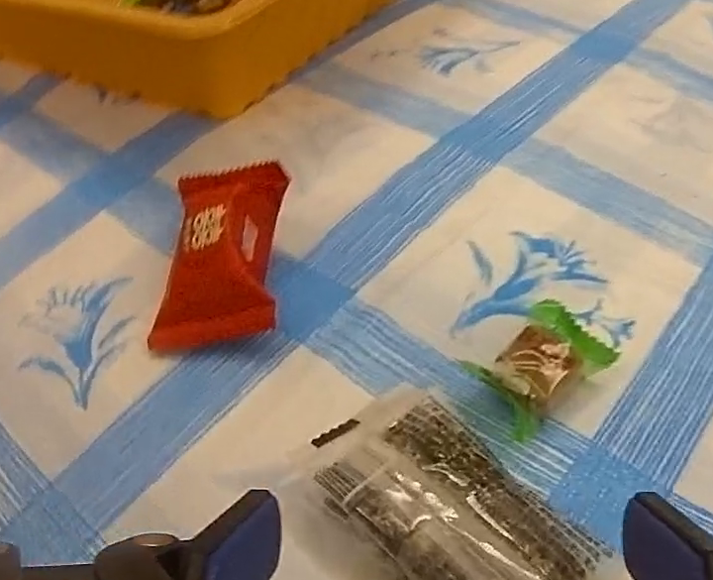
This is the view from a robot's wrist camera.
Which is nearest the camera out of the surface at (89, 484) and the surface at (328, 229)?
The surface at (89, 484).
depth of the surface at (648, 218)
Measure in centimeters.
26.7 cm.
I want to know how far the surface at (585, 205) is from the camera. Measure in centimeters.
27.5 cm.
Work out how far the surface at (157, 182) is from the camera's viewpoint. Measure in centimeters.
30.6 cm.
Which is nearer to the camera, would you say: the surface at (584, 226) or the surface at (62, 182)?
The surface at (584, 226).
